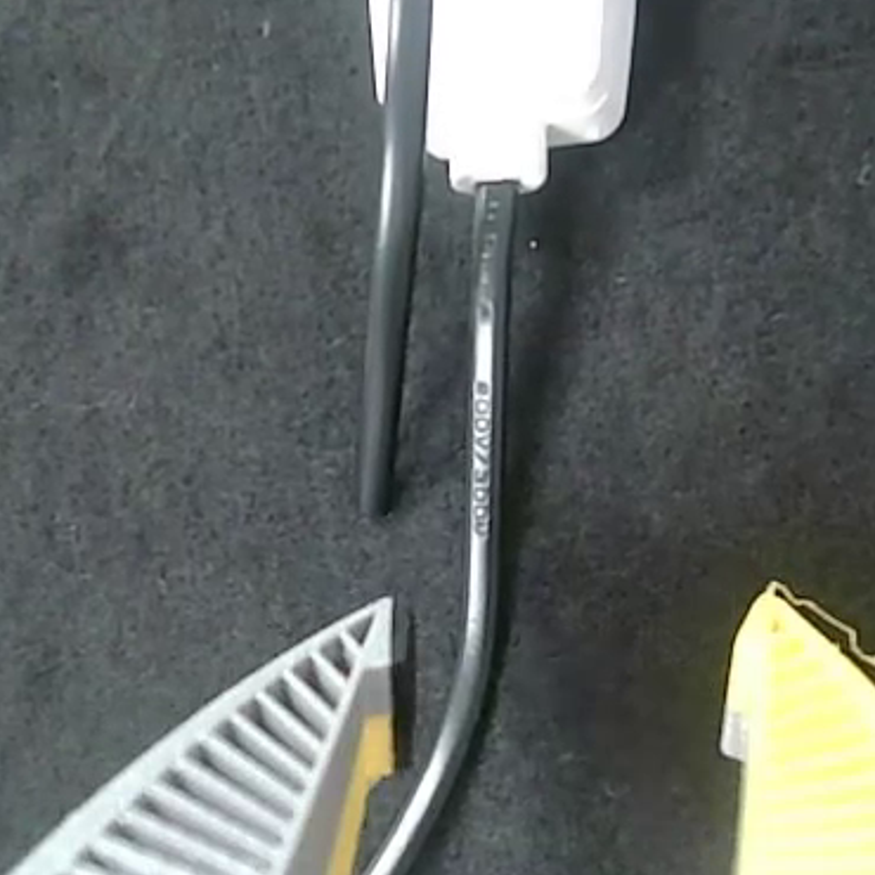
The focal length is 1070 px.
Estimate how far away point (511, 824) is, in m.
0.138
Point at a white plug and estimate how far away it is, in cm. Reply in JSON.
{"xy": [533, 29], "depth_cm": 12.5}
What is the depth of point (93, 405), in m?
0.164
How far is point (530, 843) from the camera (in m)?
0.137
